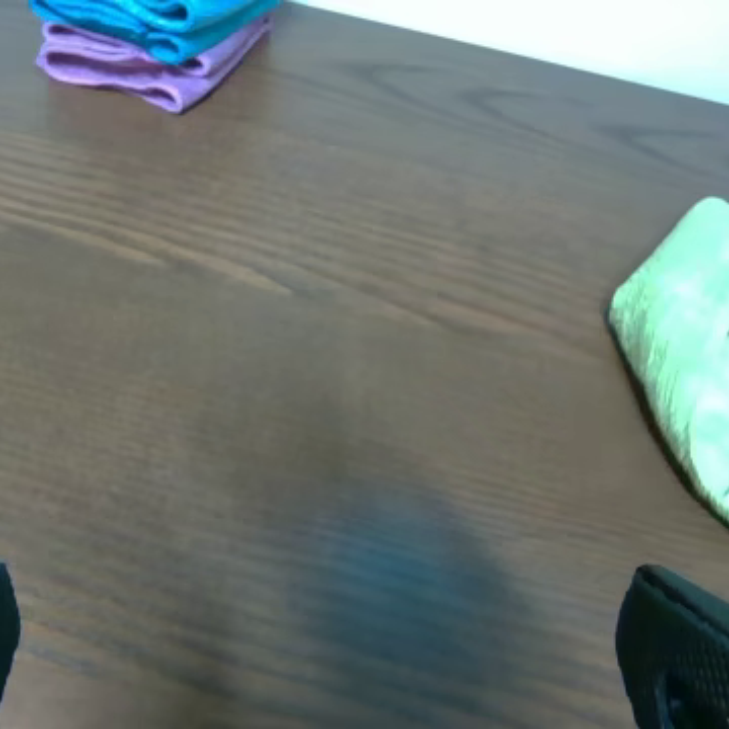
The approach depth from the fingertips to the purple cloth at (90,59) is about 0.38 meters.
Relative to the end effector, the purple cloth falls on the left.
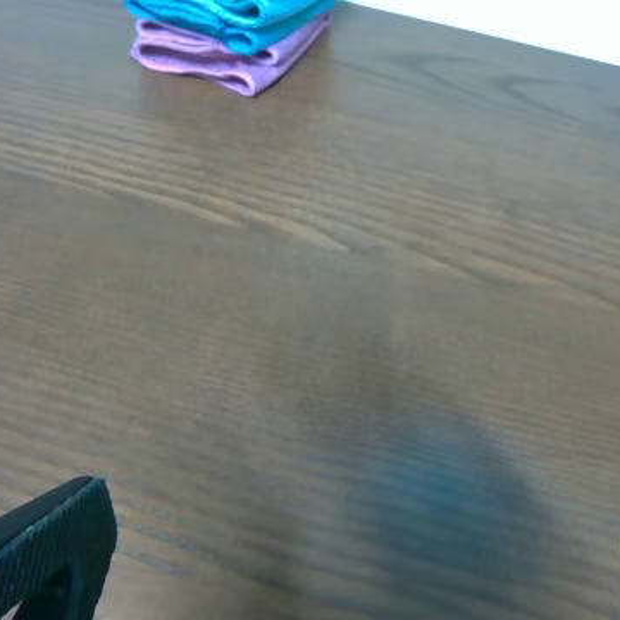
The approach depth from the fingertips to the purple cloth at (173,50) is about 0.38 meters.
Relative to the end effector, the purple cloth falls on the left.
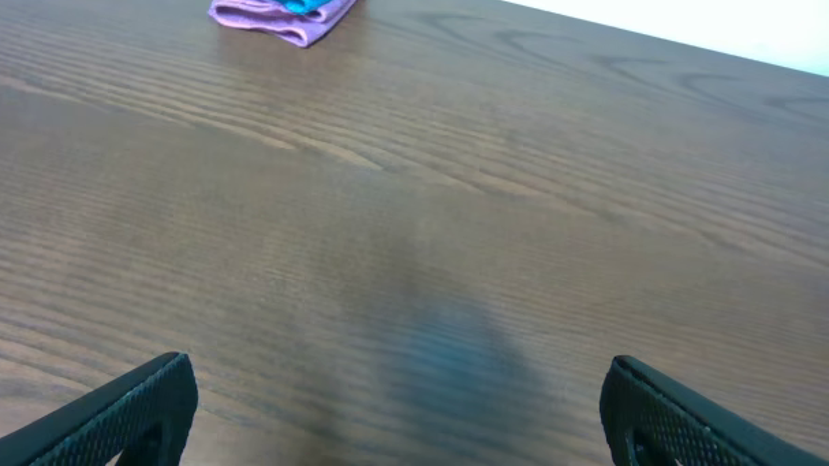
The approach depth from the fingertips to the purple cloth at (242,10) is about 0.38 meters.
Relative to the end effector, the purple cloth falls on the left.
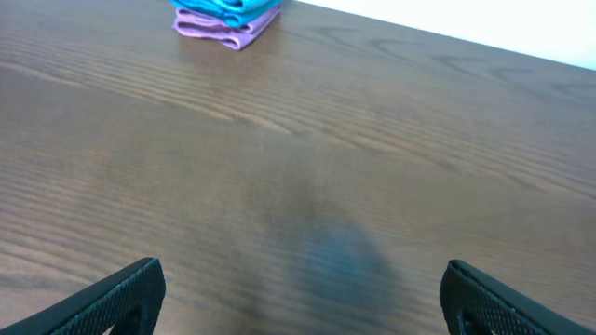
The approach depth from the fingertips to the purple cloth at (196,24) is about 0.38 meters.
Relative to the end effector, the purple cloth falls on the left.
